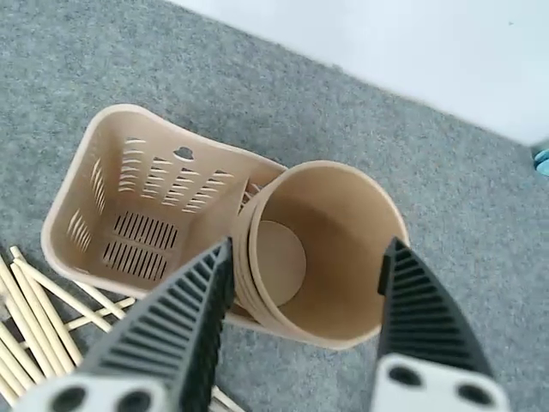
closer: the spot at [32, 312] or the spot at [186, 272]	the spot at [186, 272]
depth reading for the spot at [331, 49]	44 centimetres
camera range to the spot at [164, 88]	36 centimetres
